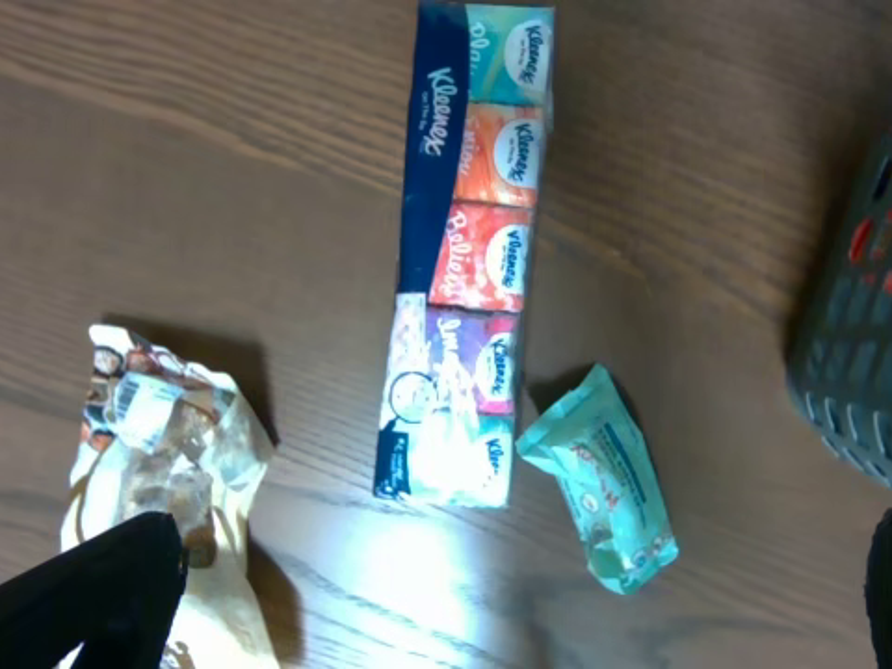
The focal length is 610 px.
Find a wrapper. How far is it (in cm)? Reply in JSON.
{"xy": [173, 452], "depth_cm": 34.4}
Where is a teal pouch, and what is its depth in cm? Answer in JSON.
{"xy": [582, 443], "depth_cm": 32.9}
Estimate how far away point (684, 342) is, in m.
0.38
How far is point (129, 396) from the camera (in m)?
0.36
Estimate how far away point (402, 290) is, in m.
0.32
